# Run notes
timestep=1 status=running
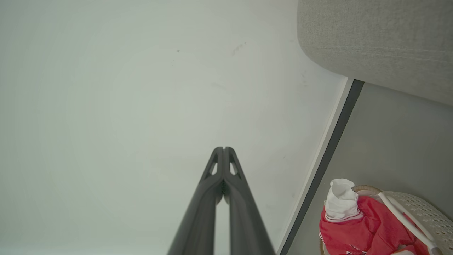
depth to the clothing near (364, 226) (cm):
38.6
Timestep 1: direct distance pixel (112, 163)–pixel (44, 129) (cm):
23.7
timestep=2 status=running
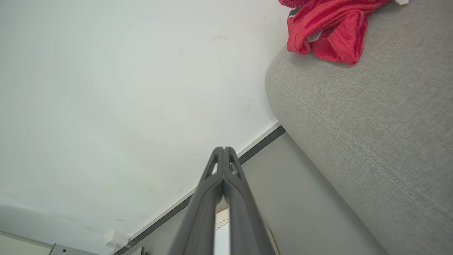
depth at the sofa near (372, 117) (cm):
17.6
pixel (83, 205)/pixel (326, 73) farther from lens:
pixel (83, 205)
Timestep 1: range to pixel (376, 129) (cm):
50.7
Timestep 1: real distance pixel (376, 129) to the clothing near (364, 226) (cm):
29.8
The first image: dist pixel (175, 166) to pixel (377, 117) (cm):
69.7
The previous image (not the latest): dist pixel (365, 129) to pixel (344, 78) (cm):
18.1
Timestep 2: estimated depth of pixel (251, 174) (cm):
70.7
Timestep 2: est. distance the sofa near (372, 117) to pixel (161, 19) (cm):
50.9
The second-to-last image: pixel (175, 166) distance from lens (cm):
66.6
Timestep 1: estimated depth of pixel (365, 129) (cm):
54.3
